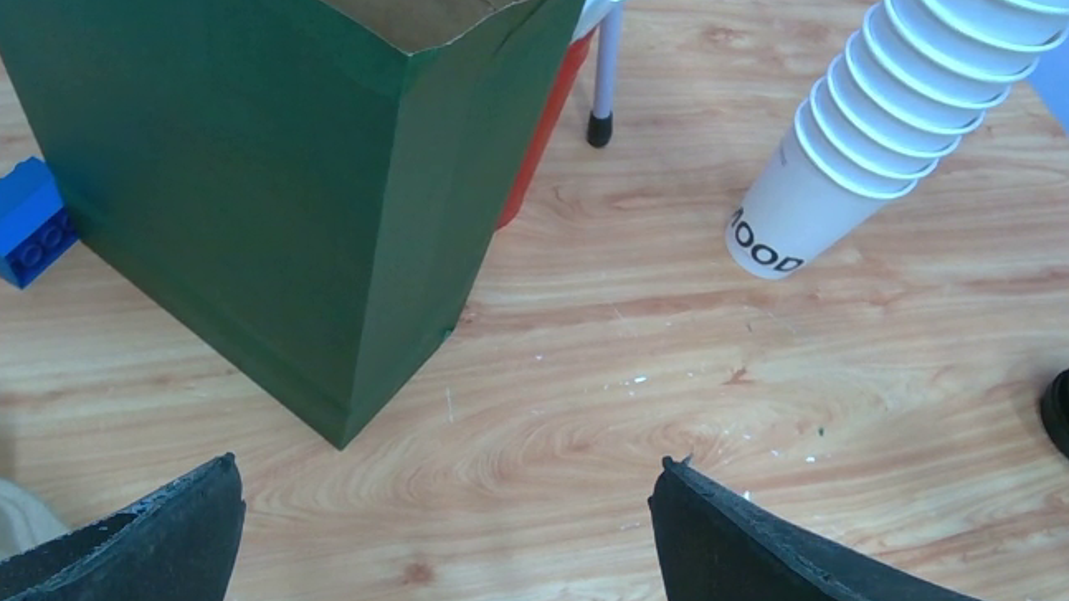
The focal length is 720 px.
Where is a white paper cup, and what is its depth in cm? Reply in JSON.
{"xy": [944, 119], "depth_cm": 40.1}
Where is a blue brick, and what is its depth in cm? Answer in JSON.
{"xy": [15, 235], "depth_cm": 38.9}
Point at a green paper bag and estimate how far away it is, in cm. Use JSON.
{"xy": [283, 129], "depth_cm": 22.1}
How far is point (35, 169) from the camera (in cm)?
40.8
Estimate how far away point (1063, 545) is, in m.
0.486
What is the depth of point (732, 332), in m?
0.509
